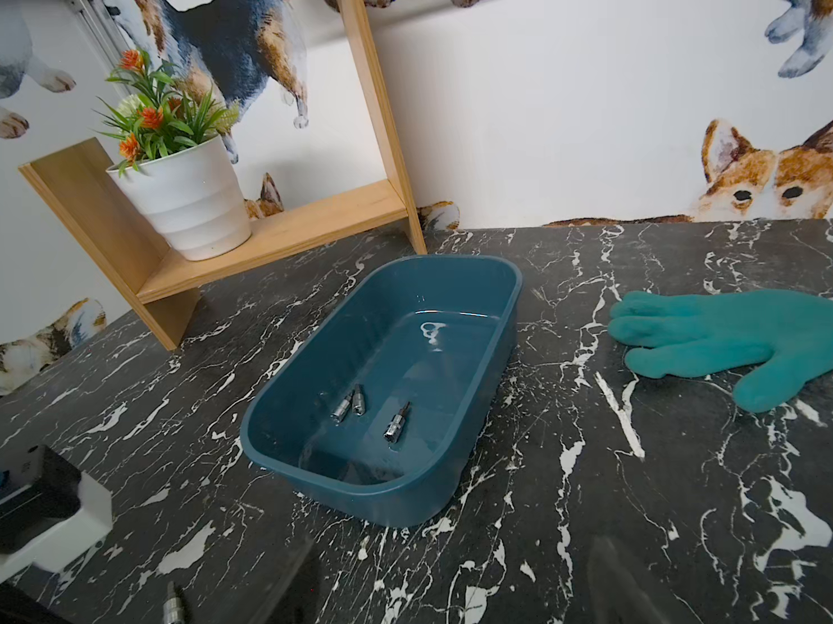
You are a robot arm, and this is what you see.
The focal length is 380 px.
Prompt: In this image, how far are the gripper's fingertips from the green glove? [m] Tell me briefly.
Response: I estimate 0.327 m.

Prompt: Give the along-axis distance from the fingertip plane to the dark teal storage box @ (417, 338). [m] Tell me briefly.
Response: Something like 0.301 m.

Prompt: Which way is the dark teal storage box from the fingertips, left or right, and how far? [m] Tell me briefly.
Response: Maybe 0.044 m left.

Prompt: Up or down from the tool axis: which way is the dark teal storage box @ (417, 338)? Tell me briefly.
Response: You'd move down.

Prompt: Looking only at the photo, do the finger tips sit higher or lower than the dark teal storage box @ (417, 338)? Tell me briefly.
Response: In the photo, the finger tips appear lower than the dark teal storage box @ (417, 338).

